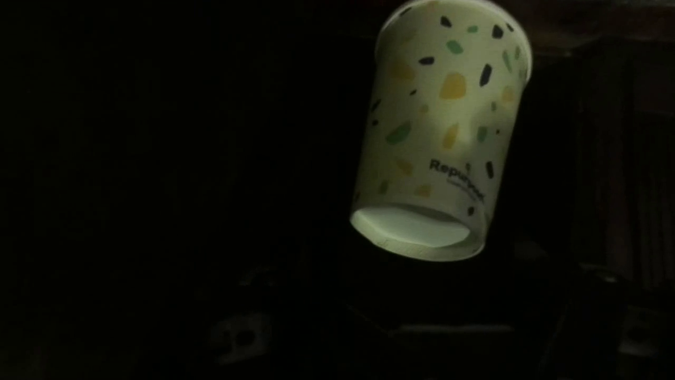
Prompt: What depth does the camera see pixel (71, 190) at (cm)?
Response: roughly 20.2 centimeters

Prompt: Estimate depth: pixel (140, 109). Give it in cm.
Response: roughly 21.6 centimeters

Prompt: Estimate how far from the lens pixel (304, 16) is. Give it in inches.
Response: roughly 8.9 inches

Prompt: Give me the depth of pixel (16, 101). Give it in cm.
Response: roughly 23.0 centimeters

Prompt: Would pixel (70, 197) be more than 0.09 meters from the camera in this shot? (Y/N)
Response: Y

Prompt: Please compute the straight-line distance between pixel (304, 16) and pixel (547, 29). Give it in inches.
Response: roughly 5.1 inches

